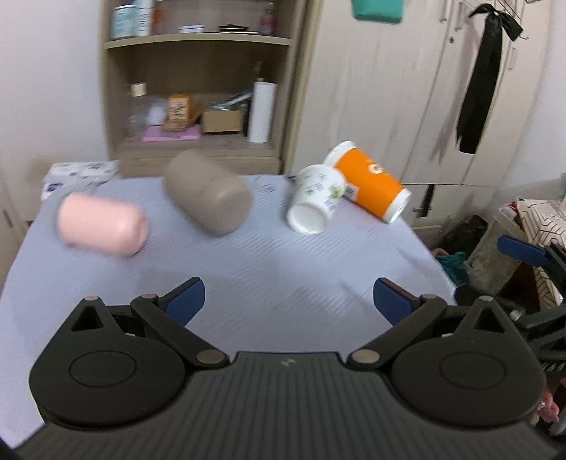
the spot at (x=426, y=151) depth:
0.74 meters.
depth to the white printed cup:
0.31 meters.
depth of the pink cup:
0.23 meters.
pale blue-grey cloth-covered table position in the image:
(x=248, y=283)
